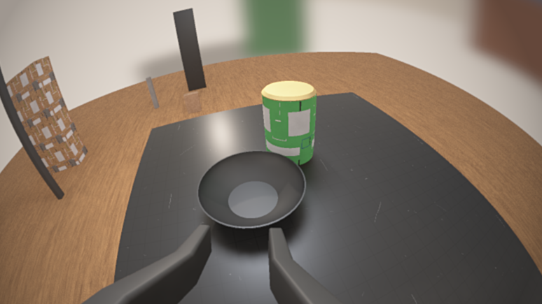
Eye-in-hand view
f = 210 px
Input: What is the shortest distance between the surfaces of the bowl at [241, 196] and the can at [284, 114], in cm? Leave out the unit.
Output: 1
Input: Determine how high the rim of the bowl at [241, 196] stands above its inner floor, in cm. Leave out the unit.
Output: 3
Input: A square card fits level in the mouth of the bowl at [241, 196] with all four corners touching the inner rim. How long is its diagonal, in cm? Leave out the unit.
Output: 13
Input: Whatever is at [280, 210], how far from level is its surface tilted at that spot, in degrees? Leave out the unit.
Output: 32
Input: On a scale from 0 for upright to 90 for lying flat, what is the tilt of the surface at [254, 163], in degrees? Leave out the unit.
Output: 49
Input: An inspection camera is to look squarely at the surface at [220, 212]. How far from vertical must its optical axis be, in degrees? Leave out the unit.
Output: 34
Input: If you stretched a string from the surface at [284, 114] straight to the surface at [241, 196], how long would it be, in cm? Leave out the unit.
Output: 12
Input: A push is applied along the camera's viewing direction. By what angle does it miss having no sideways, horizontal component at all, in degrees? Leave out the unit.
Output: 54
